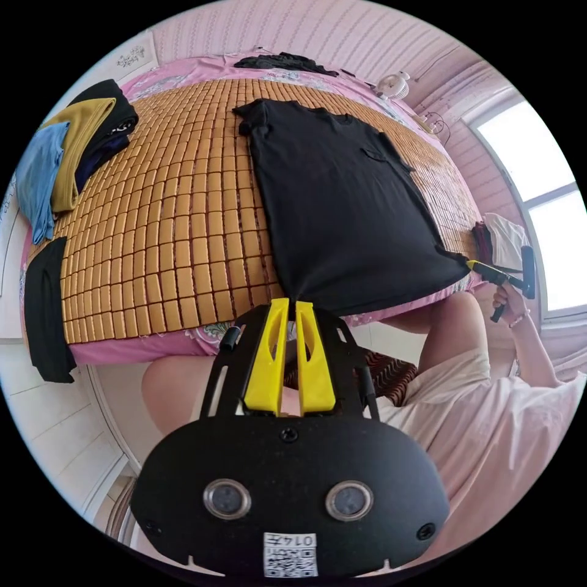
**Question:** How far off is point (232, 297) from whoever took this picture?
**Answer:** 246 mm

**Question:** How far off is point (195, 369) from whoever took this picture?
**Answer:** 220 mm

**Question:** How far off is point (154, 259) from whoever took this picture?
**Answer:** 211 mm

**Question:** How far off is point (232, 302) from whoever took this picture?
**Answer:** 245 mm

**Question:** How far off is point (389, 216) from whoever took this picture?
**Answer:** 357 mm

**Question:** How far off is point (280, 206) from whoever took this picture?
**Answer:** 275 mm

